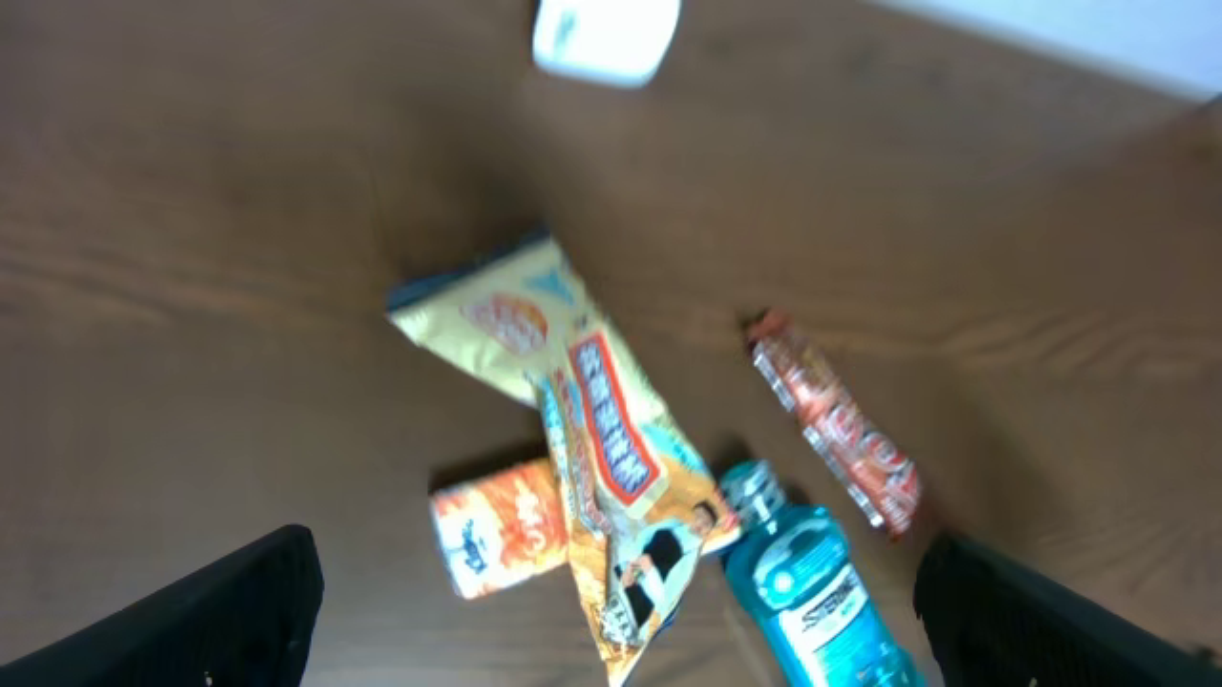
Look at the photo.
<question>Before I go further, how long is the packet at column 871, row 468? Round it.</question>
<answer>6 in</answer>
<question>I'm wondering whether the packet at column 871, row 468 is less wide than 0.9 in. Yes or no?</question>
<answer>No</answer>
<question>Which is the more distant of the bottle at column 795, row 582 and the packet at column 871, row 468?</question>
<answer>The packet</answer>
